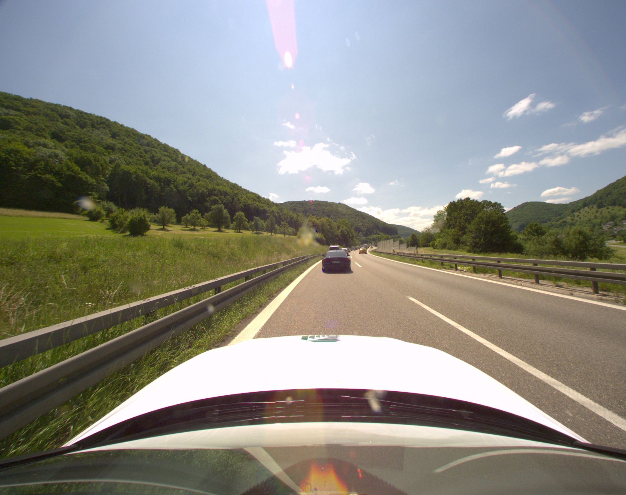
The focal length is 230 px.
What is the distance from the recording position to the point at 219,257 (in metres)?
16.5

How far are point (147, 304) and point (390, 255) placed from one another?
104ft

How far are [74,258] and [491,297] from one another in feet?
44.7

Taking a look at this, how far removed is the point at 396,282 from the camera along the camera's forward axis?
10.2 meters

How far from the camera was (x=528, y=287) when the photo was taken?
831 centimetres

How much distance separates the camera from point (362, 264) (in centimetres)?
2142

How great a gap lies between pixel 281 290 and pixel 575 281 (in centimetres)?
1102

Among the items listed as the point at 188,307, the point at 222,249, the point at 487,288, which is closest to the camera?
the point at 188,307

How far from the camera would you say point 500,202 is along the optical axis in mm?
69381

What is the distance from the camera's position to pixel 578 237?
1480 inches

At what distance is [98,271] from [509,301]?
12.4 meters

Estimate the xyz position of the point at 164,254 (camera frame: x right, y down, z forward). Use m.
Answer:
(-7.56, 0.43, 11.57)

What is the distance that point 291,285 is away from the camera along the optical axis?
9.78 metres

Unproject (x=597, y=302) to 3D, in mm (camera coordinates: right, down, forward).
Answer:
(7274, 1458, 6087)

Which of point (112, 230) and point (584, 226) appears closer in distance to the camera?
point (584, 226)

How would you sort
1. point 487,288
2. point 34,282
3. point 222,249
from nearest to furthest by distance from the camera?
point 34,282 < point 487,288 < point 222,249

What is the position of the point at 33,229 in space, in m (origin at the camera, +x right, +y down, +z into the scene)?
(-76.03, -4.31, 62.76)

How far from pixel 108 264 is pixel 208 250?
8.42m

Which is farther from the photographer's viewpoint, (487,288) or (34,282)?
(487,288)

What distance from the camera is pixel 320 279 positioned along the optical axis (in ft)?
38.0

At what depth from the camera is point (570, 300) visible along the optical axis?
6337 mm

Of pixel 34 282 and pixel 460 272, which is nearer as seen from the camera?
pixel 34 282

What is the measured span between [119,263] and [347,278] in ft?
30.9
